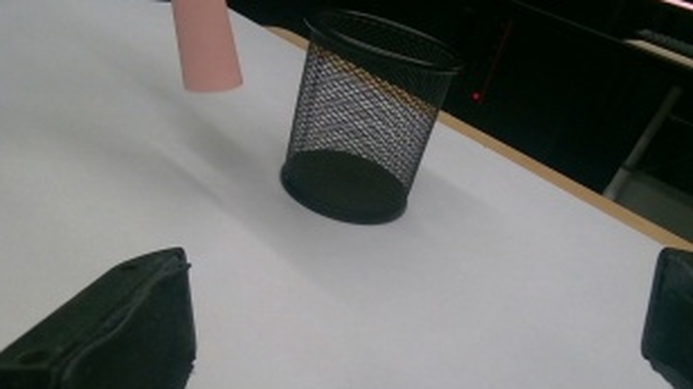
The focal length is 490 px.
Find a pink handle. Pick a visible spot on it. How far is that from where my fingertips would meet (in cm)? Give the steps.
Where the fingertips would meet: pixel (415, 271), depth: about 11.2 cm
Pink handle: pixel (201, 10), depth: about 22.2 cm
Ahead = object depth - fingertip depth = 22.2 - 11.2 = 11.0 cm
Right of the fingertips: about -8.9 cm
Down from the fingertips: about -11.1 cm
Total distance = sqrt(ahead^2 + right^2 + down^2) = sqrt(11.0^2 + (-8.9)^2 + (-11.1)^2) = 18.0 cm
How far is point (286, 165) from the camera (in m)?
0.296
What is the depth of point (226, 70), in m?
0.234
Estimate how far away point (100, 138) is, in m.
0.284
